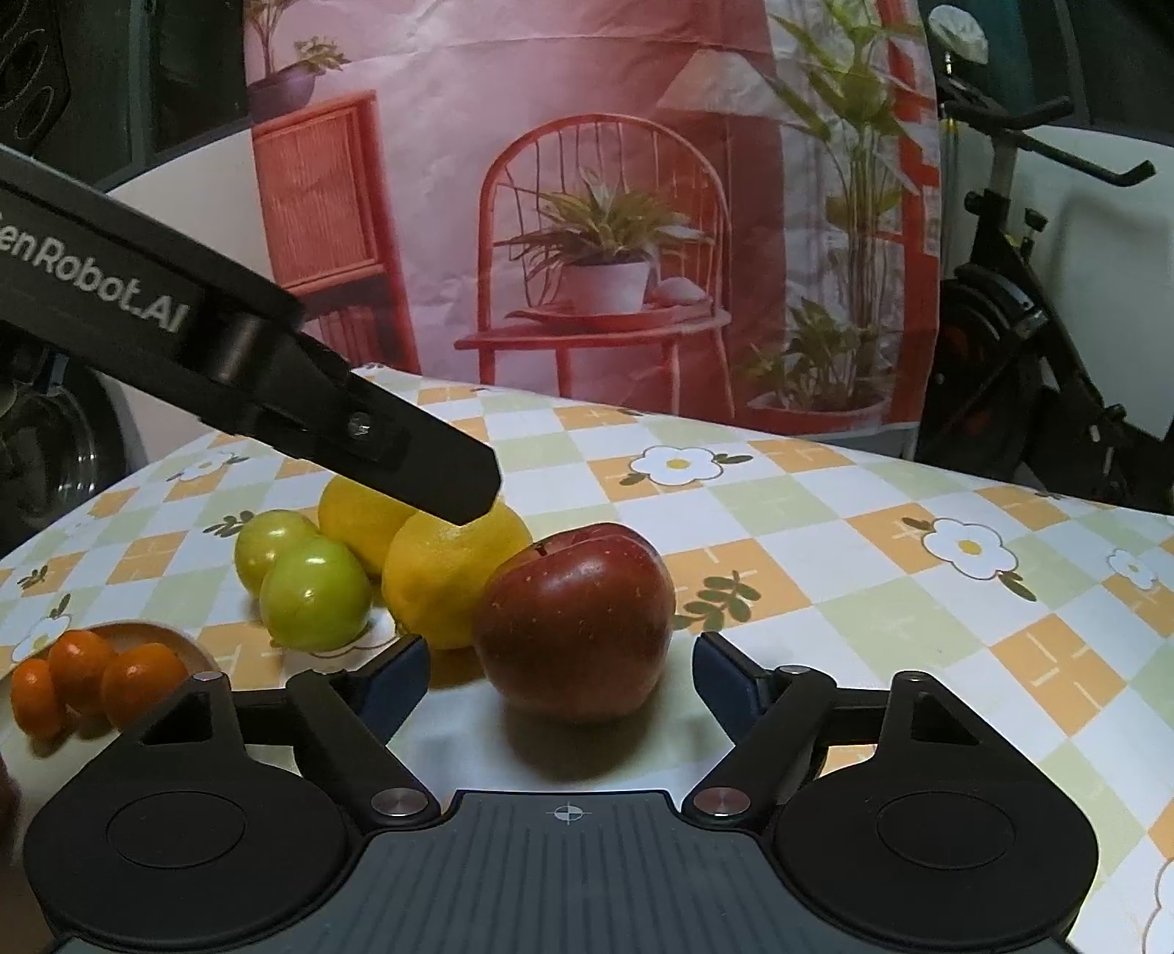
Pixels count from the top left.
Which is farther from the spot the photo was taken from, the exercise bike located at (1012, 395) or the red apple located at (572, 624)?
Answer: The exercise bike.
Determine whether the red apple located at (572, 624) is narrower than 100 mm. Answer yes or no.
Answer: Yes.
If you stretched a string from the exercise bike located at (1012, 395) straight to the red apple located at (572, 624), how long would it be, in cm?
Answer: ~115.4 cm.
